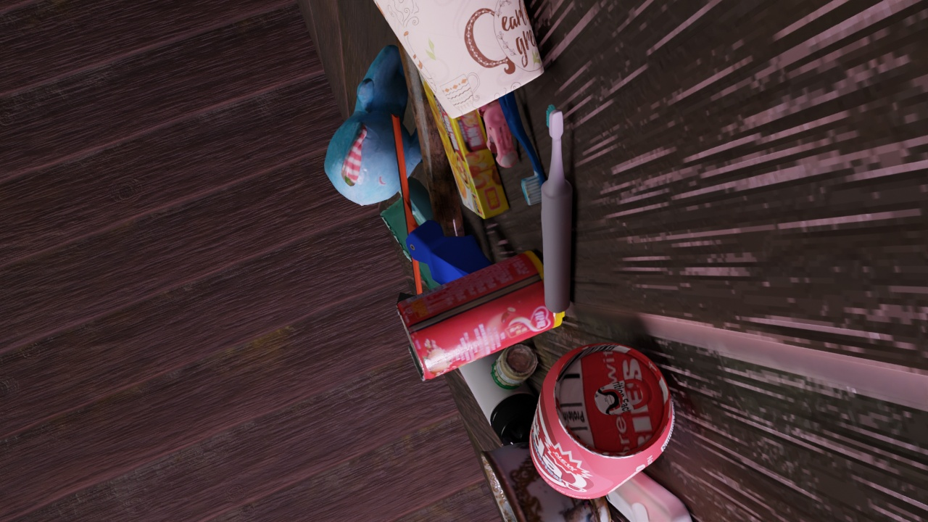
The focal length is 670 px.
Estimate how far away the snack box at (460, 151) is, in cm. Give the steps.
Edges: (425, 81), (470, 210)
Real span across the view ≈ 11.8 cm
Span in pixels = √((470 − 425)² + (210 − 81)²) = 137 px
Distance = focal length × real span / span in pixels = 670 × 11.8 / 137 = 57.7 cm
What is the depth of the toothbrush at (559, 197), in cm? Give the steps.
Edges: (558, 109), (554, 312)
Real span across the view ≈ 13.0 cm
Span in pixels = √((558 − 554)² + (312 − 109)²) = 203 px
Distance = focal length × real span / span in pixels = 670 × 13.0 / 203 = 42.9 cm
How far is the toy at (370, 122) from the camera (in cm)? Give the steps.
Edges: (399, 51), (332, 184)
Real span across the view ≈ 17.1 cm
Span in pixels = √((399 − 332)² + (184 − 51)²) = 149 px
Distance = focal length × real span / span in pixels = 670 × 17.1 / 149 = 76.9 cm
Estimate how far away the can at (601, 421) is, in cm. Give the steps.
Edges: (598, 343), (598, 497)
Real span across the view ≈ 9.7 cm
Span in pixels = 497 − 343 = 154 px
Distance = focal length × real span / span in pixels = 670 × 9.7 / 154 = 42.2 cm
